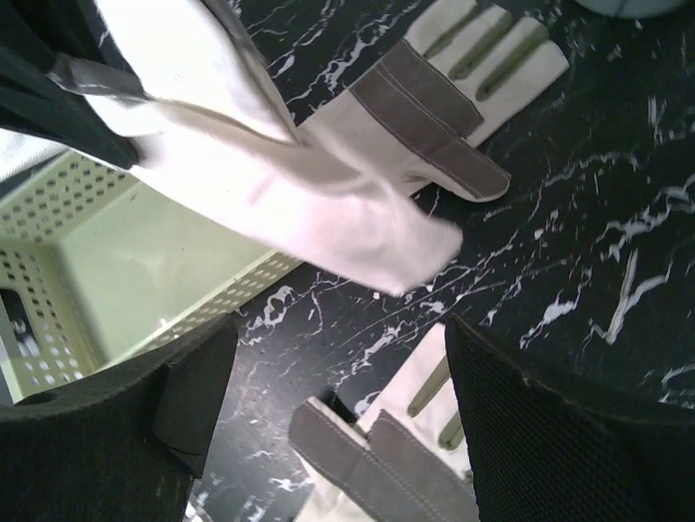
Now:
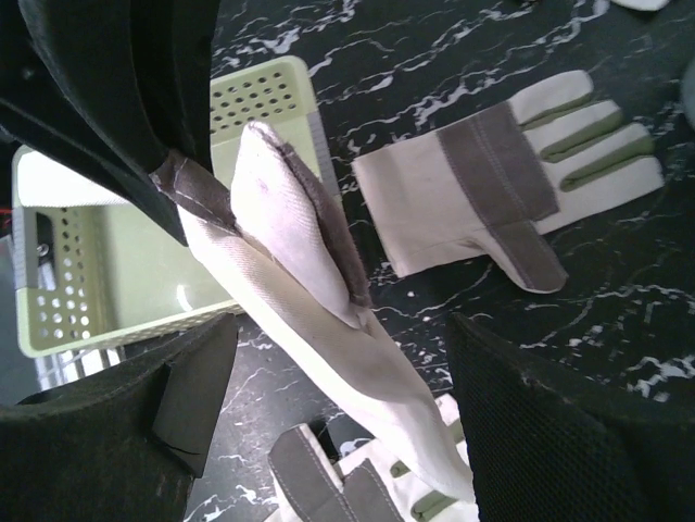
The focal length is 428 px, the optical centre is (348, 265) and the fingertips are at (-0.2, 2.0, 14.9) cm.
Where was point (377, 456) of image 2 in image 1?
[391, 403]
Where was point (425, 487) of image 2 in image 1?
[445, 415]
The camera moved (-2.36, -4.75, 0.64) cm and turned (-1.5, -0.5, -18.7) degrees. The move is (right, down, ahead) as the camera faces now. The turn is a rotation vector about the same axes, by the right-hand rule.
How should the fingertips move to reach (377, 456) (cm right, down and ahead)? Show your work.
Same point in image 1: (391, 403)
Lens distortion: small
Corrected for the turn = (391, 403) rotated by (1.5, 0.5, 18.7) degrees = (350, 398)
Disparity in y = 398 - 456 = -58 px
Pixels from centre = 398 - 265 = 133 px
Depth = (focal length * move down - pixels from centre * move ahead) / disparity = (428 * (-4.75) - 133 * 0.64) / (-58) = (-2033 - 85.12) / (-58) = -2118.12 / (-58) = 36.5 cm
Right of the camera = (x - centre x) * depth / focal length = (377 - 348) * 36.5 / 428 = 2.5 cm
Down from the camera = (y - centre y) * depth / focal length = (456 - 265) * 36.5 / 428 = 16.3 cm
From the fingertips = (right, down, depth) - fingertips = (2.5, 16.3, 36.5) - (-0.2, 2.0, 14.9) = (2.7, 14.3, 21.6) cm
Between the fingers? no
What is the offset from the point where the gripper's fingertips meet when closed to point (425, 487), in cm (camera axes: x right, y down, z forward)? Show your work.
Same point in image 1: (445, 415)
Lens distortion: small
Corrected for the turn = (445, 415) rotated by (1.5, 0.5, 18.7) degrees = (397, 426)
Disparity in y = 426 - 487 = -61 px
Pixels from centre = 426 - 265 = 161 px
Depth = (focal length * move down - pixels from centre * move ahead) / disparity = (428 * (-4.75) - 161 * 0.64) / (-61) = (-2033 - 103.04) / (-61) = -2136.04 / (-61) = 35.0 cm
Right of the camera: about 6.3 cm
Down from the camera: about 18.4 cm
From the fingertips = (right, down, depth) - fingertips = (6.3, 18.4, 35.0) - (-0.2, 2.0, 14.9) = (6.5, 16.4, 20.1) cm
Between the fingers? no
